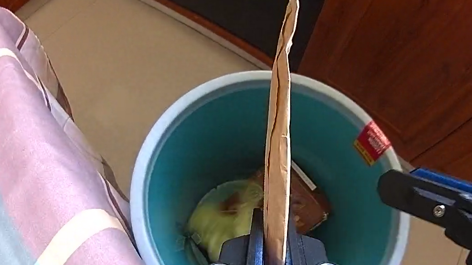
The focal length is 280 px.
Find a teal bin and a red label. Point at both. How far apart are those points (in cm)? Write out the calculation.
Teal bin: pixel (207, 141), depth ≈ 29.4 cm
Red label: pixel (371, 142), depth ≈ 25.6 cm
Gap across the image ≈ 16.4 cm
Depth gap = 29.4 − 25.6 = 3.8 cm
Distance = √(gap across the image² + depth gap²) = √(16.4² + 3.8²) = 16.8 cm
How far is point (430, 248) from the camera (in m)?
0.66
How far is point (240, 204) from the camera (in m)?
0.34
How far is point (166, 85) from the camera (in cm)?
73.6
